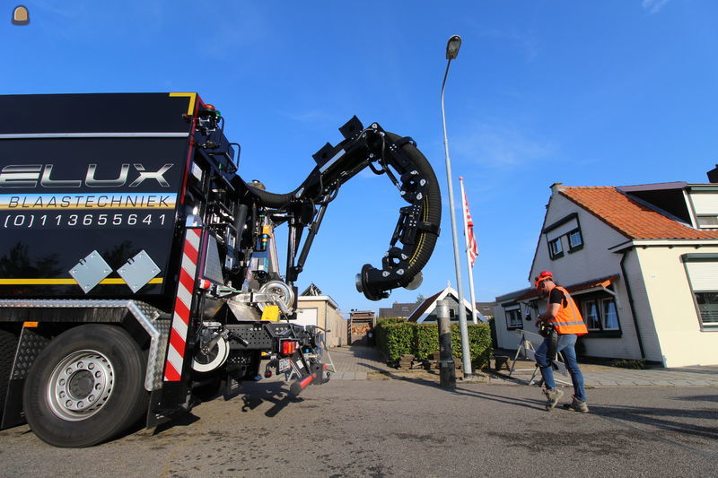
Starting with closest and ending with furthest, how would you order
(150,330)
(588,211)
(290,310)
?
1. (150,330)
2. (290,310)
3. (588,211)

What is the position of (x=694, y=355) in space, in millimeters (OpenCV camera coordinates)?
(9174, 3193, 9578)

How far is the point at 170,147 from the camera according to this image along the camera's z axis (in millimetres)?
3820

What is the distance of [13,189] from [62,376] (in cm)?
207

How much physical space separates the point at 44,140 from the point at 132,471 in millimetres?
3582

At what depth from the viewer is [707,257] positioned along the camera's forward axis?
10328 mm

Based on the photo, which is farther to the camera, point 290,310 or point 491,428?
point 290,310

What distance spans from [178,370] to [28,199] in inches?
98.2

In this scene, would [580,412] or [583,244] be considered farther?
[583,244]

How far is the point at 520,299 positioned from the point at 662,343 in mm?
6571

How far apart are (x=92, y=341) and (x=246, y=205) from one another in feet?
8.10

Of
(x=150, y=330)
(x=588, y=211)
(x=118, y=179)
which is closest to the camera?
(x=150, y=330)

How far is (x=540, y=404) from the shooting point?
16.1 feet

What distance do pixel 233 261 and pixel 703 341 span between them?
1253 centimetres

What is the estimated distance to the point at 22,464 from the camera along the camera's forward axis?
2.70m

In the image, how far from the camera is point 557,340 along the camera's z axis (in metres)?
4.75

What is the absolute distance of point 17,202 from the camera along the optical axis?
3.65m

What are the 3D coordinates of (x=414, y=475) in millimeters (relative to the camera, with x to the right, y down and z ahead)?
(383, 1645, 2430)

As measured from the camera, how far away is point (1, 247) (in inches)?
138

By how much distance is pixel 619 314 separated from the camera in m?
11.0

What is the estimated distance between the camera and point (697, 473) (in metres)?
2.38

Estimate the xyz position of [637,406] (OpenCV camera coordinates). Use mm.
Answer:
(3636, 2190, 4566)

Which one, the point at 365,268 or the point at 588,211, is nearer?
the point at 365,268
